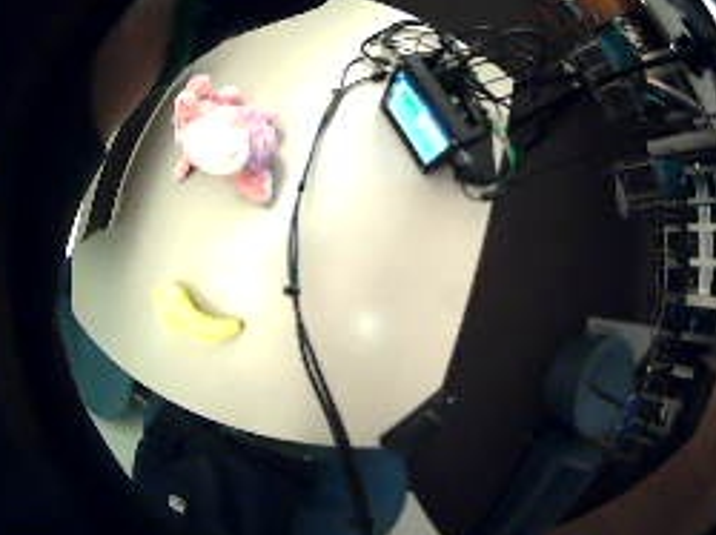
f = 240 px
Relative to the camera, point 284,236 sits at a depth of 26.5 cm.
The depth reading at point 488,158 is 27.9 cm.
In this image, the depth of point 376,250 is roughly 28.0 cm.
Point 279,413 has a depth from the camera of 26.9 cm.
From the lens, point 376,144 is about 27.5 cm away.
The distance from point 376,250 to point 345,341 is 11.7 cm.
